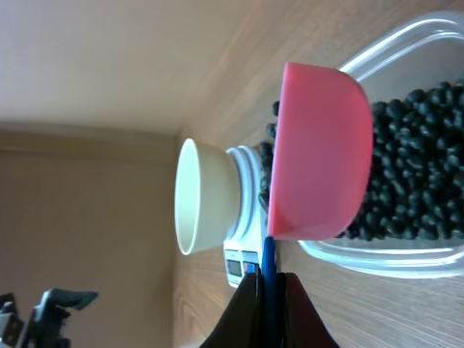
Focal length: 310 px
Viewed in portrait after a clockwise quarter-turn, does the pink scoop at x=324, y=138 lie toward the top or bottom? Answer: bottom
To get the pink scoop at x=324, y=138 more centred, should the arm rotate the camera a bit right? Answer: yes
